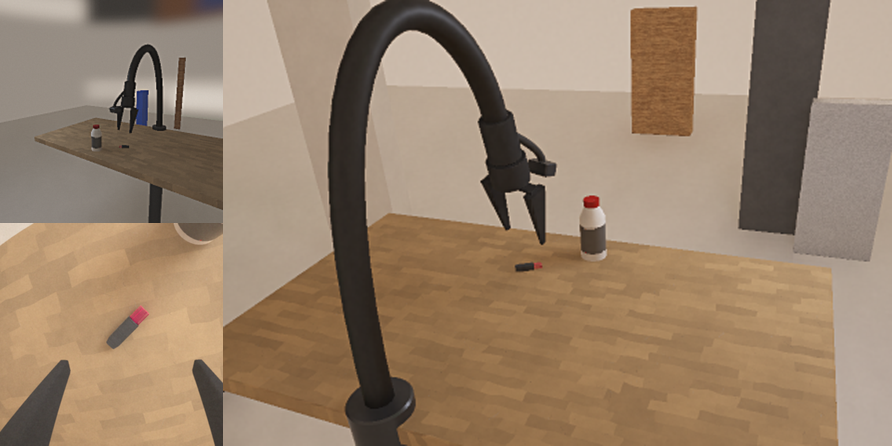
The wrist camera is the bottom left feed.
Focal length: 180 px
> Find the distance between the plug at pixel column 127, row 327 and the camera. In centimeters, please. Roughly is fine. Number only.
17
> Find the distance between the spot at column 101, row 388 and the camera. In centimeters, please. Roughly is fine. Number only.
21
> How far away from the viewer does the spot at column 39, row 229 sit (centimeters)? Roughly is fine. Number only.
17
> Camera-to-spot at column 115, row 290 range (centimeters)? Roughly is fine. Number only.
18
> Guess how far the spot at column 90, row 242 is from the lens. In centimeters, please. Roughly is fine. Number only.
17
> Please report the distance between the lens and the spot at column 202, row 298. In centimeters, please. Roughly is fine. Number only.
16
